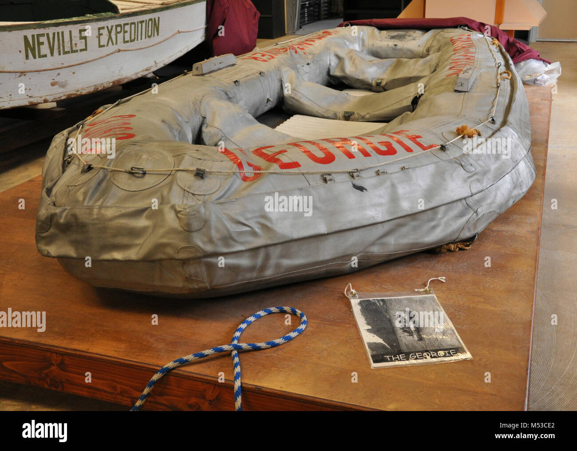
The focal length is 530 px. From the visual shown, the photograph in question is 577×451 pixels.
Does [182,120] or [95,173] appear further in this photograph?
[182,120]

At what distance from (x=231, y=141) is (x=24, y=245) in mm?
815

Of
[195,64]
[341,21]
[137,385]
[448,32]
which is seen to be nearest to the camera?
[137,385]

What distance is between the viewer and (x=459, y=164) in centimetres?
158

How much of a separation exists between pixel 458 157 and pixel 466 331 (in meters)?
0.54

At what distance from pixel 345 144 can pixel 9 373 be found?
109cm

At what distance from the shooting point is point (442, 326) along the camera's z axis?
4.38 ft

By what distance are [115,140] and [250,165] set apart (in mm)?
414

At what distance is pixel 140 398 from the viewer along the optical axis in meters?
1.23

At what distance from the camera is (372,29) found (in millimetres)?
3566

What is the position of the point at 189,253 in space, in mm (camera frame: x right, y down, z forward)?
(-235, 65, 1266)

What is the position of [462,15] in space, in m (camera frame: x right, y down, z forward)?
(1.51, -1.82, 4.63)

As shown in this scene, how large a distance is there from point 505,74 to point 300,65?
3.58 feet

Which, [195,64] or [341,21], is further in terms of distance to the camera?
[341,21]

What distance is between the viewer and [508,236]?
5.72 feet

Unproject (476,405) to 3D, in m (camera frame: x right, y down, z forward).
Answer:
(0.39, 0.38, 1.12)

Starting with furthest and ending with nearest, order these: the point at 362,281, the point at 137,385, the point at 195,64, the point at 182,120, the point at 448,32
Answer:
the point at 448,32
the point at 195,64
the point at 182,120
the point at 362,281
the point at 137,385

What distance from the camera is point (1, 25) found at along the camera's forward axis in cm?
253

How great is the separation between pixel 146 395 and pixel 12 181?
2.16 meters

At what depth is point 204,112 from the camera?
6.79ft

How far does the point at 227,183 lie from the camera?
132 centimetres

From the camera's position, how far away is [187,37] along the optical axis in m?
4.17

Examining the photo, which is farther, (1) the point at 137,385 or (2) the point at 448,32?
(2) the point at 448,32
